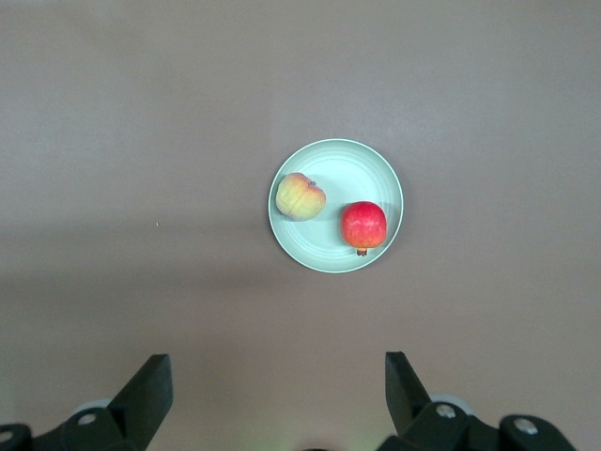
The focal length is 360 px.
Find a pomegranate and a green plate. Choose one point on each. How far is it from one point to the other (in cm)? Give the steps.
Pomegranate: pixel (363, 218), depth ~ 55.4 cm
Green plate: pixel (351, 173), depth ~ 61.6 cm
Gap across the image ~ 7.8 cm
Depth gap = 61.6 - 55.4 = 6.2 cm
Total distance = sqrt(gap across the image**2 + depth gap**2) = sqrt(7.8**2 + 6.2**2) = 10.0 cm
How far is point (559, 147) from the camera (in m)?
0.595
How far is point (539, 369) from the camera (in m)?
0.657
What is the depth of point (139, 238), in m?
0.656
